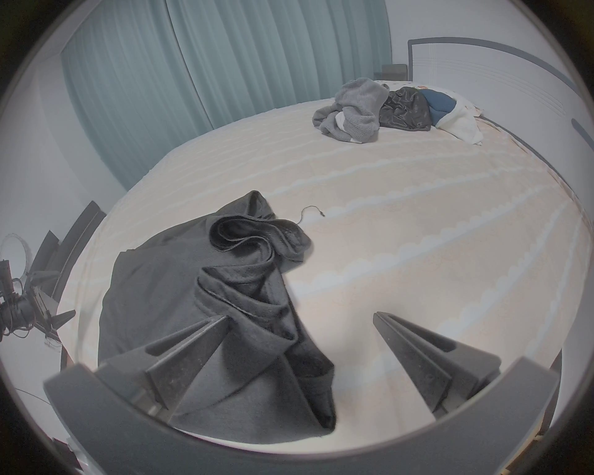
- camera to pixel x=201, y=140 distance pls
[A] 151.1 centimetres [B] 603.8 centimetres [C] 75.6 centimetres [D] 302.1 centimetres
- [C] 75.6 centimetres
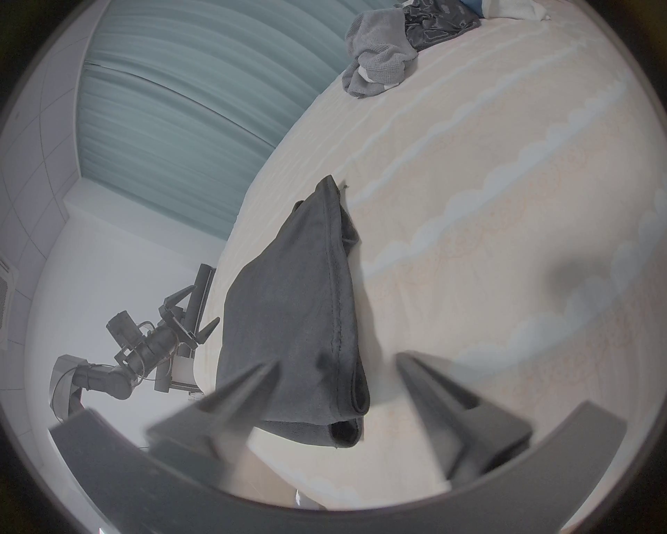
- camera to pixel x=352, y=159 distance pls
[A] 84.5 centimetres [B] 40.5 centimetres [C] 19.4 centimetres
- [C] 19.4 centimetres
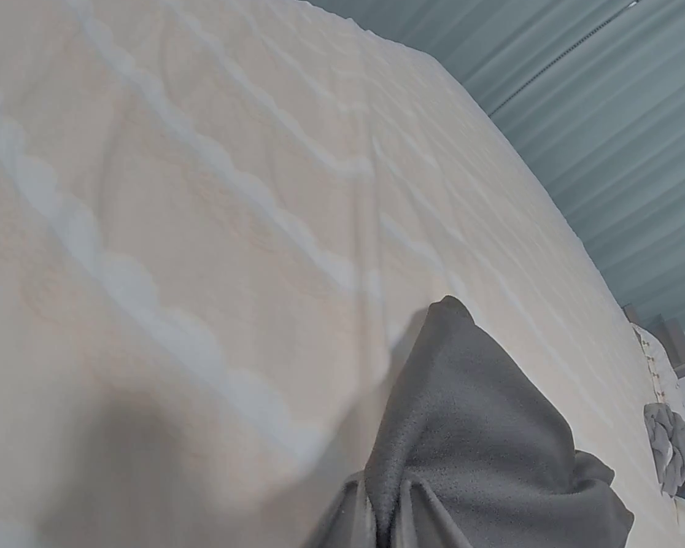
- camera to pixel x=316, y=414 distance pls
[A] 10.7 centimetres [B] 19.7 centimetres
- [A] 10.7 centimetres
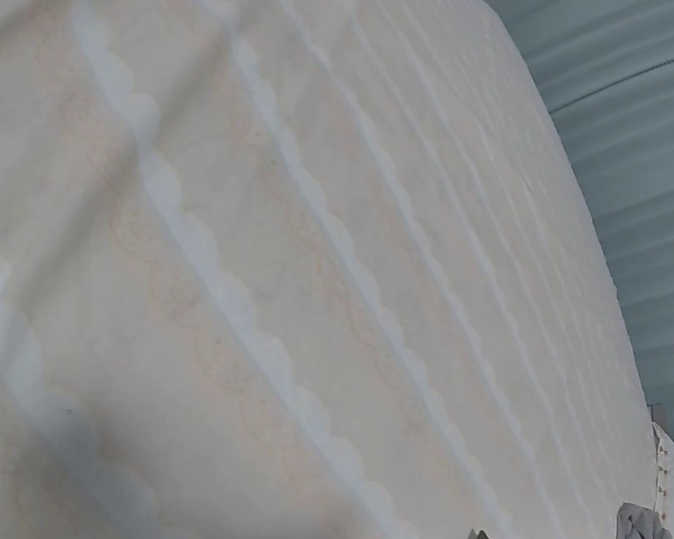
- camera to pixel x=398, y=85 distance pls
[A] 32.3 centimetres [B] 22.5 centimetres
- [A] 32.3 centimetres
